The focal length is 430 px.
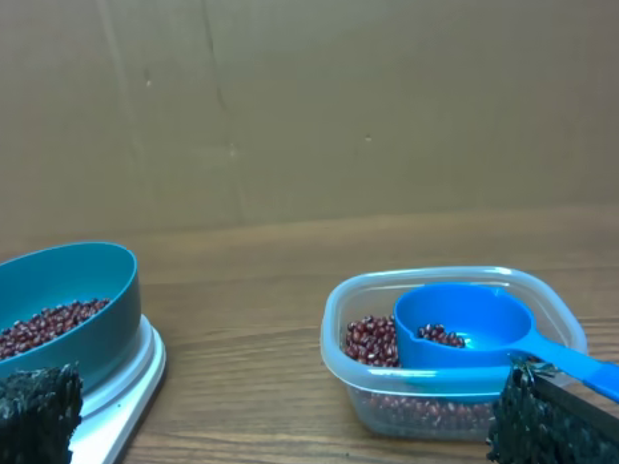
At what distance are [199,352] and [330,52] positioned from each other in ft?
1.29

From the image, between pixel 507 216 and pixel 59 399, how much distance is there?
59.0 cm

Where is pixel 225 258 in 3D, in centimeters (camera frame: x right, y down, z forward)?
(-10.9, 3.5, 55.7)

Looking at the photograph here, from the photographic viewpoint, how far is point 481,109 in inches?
21.99

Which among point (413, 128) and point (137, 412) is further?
point (413, 128)

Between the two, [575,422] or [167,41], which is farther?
[167,41]

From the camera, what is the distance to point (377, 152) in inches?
23.34

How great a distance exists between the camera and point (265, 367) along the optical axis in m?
0.37

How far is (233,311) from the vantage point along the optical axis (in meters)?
0.45

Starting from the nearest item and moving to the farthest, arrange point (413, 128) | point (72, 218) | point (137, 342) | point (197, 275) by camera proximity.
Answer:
1. point (137, 342)
2. point (197, 275)
3. point (413, 128)
4. point (72, 218)

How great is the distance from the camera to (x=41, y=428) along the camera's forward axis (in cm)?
7.8

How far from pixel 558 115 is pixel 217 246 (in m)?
0.47

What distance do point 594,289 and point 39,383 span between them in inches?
18.34

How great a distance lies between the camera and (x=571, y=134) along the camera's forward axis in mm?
561

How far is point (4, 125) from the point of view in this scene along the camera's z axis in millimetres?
621

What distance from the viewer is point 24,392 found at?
7.5cm

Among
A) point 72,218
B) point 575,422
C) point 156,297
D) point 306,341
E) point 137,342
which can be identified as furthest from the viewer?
point 72,218

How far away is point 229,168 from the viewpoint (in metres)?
0.62

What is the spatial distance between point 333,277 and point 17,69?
1.725ft

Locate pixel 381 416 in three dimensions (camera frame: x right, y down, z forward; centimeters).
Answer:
(4.6, 11.8, 27.7)

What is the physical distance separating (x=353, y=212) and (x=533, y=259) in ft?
0.81

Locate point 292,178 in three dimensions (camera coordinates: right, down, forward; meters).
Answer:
(-0.025, -0.076, 0.619)
